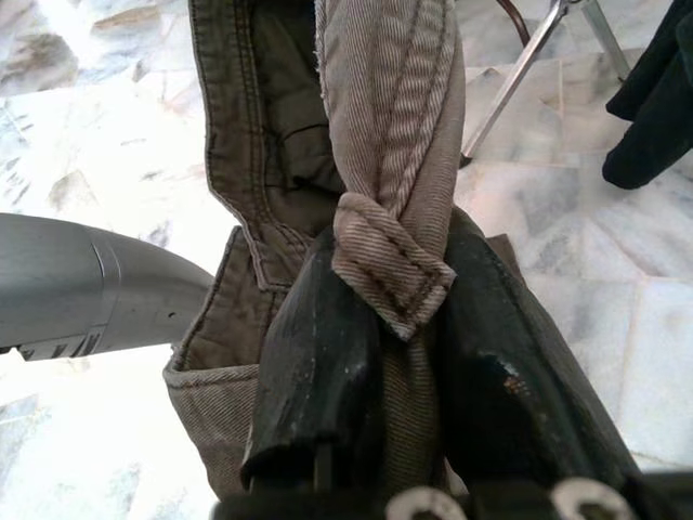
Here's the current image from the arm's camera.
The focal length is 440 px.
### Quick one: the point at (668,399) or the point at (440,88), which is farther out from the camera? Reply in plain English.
The point at (668,399) sits farther back.

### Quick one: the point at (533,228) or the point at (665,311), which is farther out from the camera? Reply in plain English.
The point at (533,228) sits farther back.

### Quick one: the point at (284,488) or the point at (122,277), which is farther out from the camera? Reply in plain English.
The point at (122,277) sits farther back.

